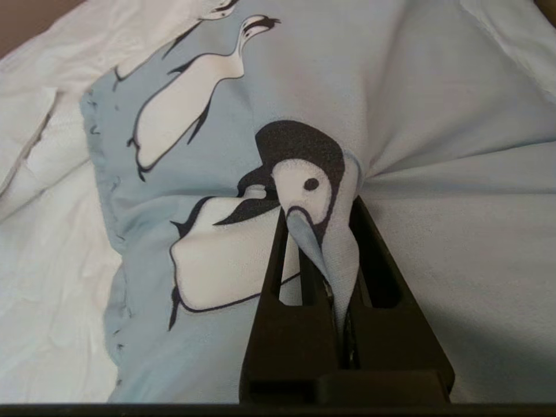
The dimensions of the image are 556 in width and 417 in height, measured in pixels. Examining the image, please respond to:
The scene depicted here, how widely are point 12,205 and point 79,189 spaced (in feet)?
0.780

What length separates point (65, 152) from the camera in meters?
1.066

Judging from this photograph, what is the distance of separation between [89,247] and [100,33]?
784 millimetres

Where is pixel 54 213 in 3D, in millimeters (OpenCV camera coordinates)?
(-629, 14, 1075)

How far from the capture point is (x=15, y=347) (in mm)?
895

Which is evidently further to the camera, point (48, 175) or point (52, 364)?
point (48, 175)

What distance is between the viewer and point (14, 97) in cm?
118.7

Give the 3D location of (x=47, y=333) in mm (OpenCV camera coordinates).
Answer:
(-521, 284, 862)

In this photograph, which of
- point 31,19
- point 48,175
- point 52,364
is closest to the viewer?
point 52,364

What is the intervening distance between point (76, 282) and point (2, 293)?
29.8 centimetres

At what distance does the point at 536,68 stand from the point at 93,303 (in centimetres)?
95.9

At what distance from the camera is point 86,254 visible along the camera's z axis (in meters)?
0.926

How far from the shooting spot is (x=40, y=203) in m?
1.129

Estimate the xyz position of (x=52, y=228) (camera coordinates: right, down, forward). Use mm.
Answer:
(-617, 55, 1047)

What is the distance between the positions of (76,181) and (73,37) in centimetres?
62.4

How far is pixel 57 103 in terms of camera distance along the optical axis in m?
1.151

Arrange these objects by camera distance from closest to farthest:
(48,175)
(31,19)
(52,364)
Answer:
(52,364) < (48,175) < (31,19)

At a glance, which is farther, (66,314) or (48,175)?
(48,175)

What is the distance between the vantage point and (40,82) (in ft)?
4.097

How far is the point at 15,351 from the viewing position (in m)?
0.888

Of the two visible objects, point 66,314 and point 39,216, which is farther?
point 39,216

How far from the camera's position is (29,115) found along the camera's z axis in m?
1.138

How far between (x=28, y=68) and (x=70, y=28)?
22.2 centimetres
